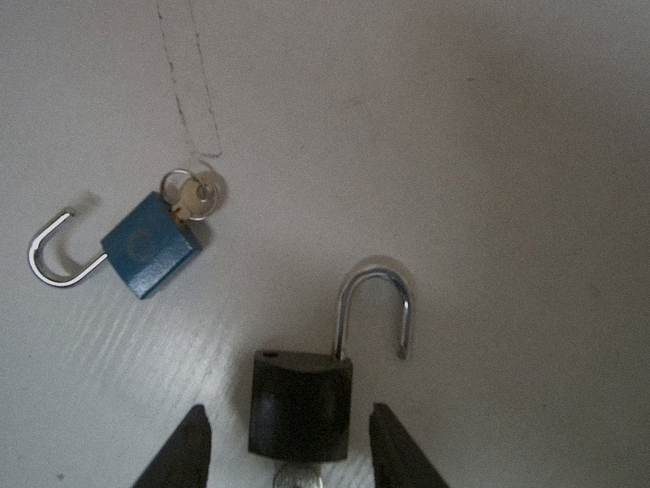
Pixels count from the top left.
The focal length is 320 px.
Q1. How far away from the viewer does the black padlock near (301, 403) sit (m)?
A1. 0.100 m

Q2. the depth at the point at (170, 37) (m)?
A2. 0.106 m

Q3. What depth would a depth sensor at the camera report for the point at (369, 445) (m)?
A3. 0.113 m

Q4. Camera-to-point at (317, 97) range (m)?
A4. 0.109 m

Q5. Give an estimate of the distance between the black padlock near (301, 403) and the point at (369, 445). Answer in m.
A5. 0.032 m

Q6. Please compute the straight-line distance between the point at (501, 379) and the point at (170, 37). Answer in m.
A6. 0.158 m

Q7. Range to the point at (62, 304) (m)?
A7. 0.105 m

